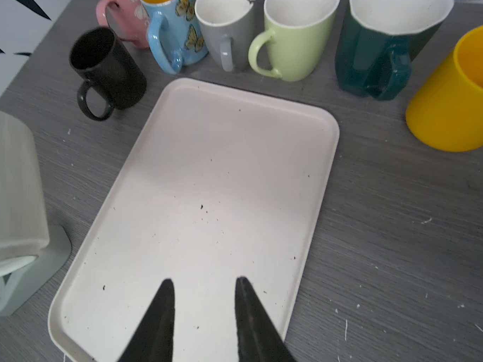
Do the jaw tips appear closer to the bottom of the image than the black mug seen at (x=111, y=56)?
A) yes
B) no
A) yes
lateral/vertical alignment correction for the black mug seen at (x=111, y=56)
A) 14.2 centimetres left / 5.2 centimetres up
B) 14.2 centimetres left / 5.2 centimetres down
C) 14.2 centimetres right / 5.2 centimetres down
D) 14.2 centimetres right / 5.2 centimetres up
A) 14.2 centimetres left / 5.2 centimetres up
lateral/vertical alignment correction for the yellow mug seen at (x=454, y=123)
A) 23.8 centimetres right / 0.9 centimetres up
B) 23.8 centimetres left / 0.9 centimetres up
A) 23.8 centimetres right / 0.9 centimetres up
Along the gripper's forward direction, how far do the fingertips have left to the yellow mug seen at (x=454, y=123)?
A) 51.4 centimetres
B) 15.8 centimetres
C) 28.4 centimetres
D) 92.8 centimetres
B) 15.8 centimetres
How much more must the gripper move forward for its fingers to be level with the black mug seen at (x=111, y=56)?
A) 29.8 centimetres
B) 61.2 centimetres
A) 29.8 centimetres
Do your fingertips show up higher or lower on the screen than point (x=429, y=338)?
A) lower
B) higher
B) higher
